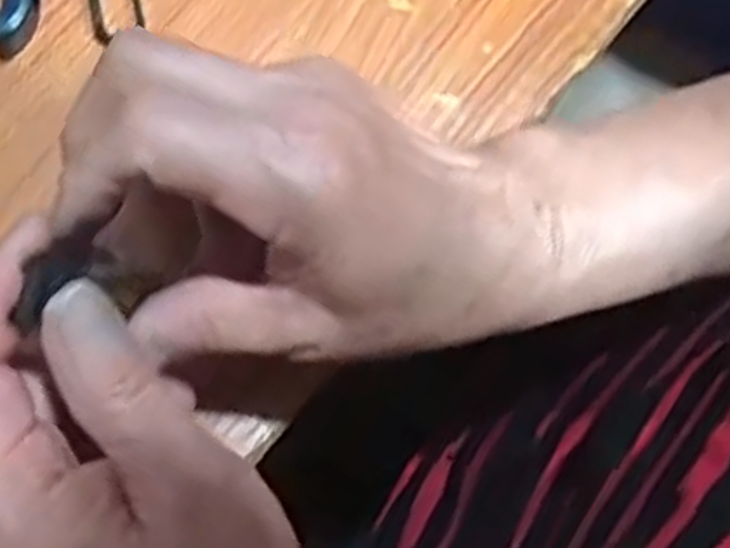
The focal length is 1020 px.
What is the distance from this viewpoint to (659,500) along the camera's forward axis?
0.281 meters

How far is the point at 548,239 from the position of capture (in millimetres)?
288

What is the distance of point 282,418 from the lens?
1.093 ft

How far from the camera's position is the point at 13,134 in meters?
0.342

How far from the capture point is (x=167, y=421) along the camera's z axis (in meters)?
0.246

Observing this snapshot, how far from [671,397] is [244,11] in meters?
0.192

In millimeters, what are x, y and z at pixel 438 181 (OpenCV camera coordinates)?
(18, -24, 269)

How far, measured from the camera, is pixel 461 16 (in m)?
0.373

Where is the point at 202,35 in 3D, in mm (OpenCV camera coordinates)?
(-58, -85, 360)

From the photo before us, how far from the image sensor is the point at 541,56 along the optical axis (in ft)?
1.220

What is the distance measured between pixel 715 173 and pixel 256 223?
0.132 metres

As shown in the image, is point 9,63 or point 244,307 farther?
point 9,63

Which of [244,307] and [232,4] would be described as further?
[232,4]

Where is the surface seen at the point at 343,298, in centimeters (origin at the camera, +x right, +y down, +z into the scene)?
(-0.6, 0.6, 26.3)

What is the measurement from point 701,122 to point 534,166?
0.164 feet

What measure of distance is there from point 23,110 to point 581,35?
0.651 ft

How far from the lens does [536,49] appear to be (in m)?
0.372

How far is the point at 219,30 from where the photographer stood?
1.185 ft

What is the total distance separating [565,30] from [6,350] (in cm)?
23.0

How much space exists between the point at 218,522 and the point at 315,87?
11.0 centimetres
